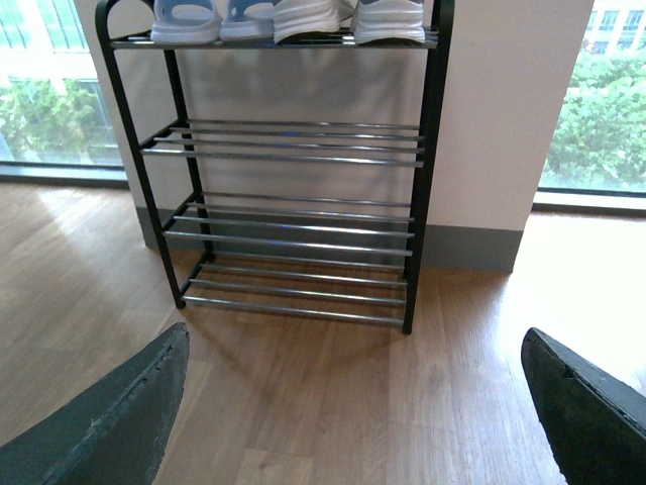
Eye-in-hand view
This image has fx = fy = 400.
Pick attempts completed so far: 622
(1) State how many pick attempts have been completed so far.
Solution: 622 pick attempts have been completed so far.
(2) Estimate the camera's range to the point at x=620, y=326. In cm, please. Return JSON.
Solution: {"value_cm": 83.5}
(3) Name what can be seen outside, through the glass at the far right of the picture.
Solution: It is green foliage, with part of a building above it.
(4) Depth of the grey sneakers located at x=388, y=20 from the viewer? In cm, please. Return JSON.
Solution: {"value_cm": 49.1}
(5) How much farther than the point at x=170, y=381 is the point at x=213, y=17 from the camera? In cm, please. Return JSON.
Solution: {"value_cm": 47.1}
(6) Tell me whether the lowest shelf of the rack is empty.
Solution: Yes, it is empty.
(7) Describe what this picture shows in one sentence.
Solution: A black-framed metal rack with shoes on its top shelf stands against a pale wall between two windows, on a wood-look floor, with two dark gripper fingers in the foreground.
